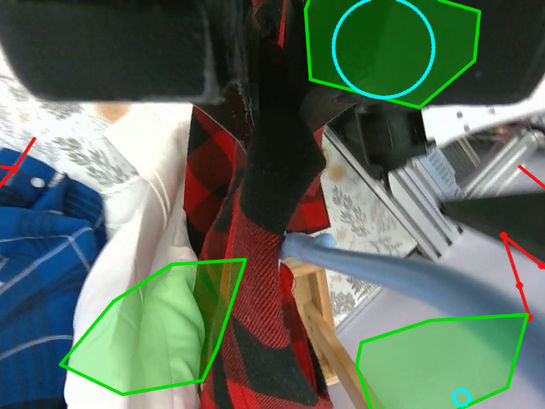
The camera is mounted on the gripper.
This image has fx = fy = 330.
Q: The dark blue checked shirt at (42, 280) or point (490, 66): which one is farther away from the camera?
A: the dark blue checked shirt at (42, 280)
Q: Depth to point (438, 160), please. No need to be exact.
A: 22 inches
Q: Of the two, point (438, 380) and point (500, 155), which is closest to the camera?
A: point (438, 380)
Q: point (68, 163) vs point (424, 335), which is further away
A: point (424, 335)
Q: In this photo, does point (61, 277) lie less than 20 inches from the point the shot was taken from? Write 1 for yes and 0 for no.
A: 1
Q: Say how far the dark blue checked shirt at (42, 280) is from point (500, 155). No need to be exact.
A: 28 inches
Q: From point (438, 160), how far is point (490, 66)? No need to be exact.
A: 23 inches
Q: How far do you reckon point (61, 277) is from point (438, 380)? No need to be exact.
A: 20 inches
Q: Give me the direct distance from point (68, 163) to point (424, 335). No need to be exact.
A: 23 inches
